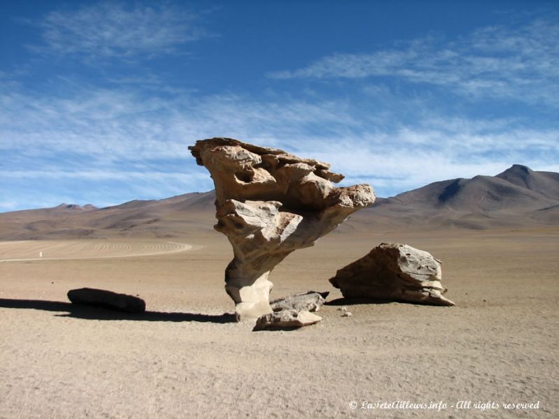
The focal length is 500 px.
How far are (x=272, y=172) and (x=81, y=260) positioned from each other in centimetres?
2645

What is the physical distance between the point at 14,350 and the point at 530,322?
963 centimetres

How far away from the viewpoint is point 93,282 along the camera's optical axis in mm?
21047

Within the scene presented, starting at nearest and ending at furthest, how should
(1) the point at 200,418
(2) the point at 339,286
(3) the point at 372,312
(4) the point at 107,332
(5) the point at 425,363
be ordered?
(1) the point at 200,418 → (5) the point at 425,363 → (4) the point at 107,332 → (3) the point at 372,312 → (2) the point at 339,286

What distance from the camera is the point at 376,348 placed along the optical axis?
8172 millimetres

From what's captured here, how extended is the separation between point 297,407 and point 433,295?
8.28 metres

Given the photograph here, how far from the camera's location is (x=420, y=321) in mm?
10742

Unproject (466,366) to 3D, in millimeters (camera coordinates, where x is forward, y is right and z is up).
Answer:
(6961, 2590, -2174)

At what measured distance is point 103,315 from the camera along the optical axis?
1186 cm

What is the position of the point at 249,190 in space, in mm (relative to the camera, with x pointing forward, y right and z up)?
(12078, -714, 445)

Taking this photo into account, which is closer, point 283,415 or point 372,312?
point 283,415

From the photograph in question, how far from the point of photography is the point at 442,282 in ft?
63.5

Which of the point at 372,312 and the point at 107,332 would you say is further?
the point at 372,312

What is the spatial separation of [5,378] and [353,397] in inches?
175

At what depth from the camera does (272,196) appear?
12.9 metres

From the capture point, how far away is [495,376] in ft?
21.2

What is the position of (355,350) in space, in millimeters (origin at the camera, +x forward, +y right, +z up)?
(8039, 1213, -2264)

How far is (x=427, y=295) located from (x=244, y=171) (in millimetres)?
5690

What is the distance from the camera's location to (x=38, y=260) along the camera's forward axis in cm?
3469

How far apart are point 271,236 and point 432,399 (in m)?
6.32

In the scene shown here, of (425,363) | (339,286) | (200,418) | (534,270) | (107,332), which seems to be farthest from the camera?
(534,270)

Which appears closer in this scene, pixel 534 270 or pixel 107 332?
pixel 107 332

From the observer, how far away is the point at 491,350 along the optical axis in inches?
311
